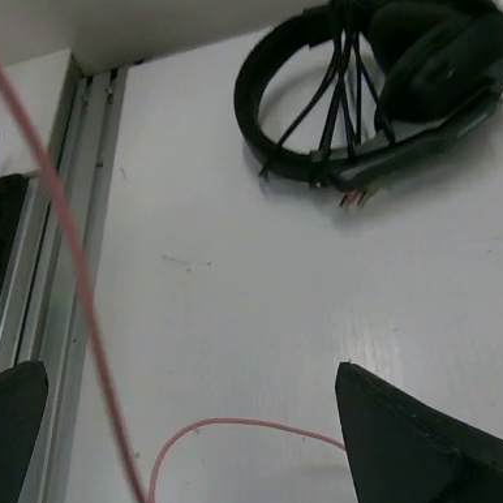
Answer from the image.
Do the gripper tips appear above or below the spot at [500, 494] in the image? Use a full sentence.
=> In the image, the gripper tips are above the spot at [500, 494].
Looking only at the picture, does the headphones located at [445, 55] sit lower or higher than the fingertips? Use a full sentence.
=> The headphones located at [445, 55] is higher in the picture.
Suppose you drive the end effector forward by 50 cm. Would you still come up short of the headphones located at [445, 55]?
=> no
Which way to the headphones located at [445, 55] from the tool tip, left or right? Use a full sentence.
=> The lateral correction needed for the headphones located at [445, 55] is to the right.
